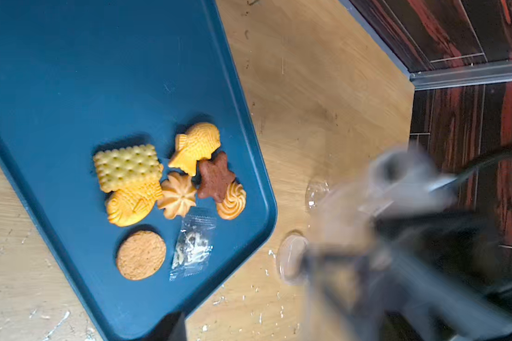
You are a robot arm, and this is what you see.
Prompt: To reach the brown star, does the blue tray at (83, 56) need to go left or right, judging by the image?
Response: right

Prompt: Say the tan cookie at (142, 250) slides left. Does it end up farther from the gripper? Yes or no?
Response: yes

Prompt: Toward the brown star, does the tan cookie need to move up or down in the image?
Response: up

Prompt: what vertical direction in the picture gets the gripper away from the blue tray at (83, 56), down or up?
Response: down

